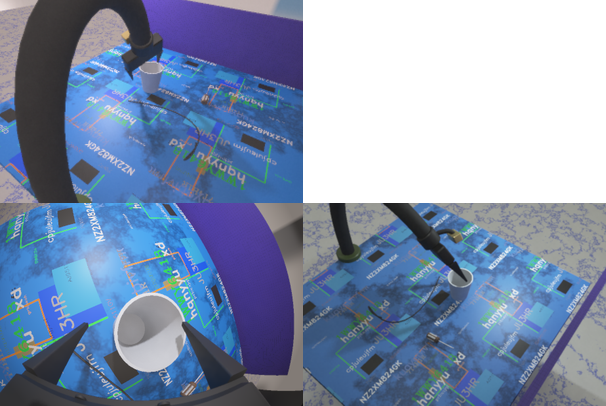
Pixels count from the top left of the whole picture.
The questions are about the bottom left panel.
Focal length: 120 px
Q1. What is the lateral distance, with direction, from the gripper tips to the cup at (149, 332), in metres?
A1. Close to 0.021 m right.

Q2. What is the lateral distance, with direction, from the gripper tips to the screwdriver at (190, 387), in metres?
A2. Close to 0.111 m right.

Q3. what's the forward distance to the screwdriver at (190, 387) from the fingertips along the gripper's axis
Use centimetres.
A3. Something like 2.8 cm.

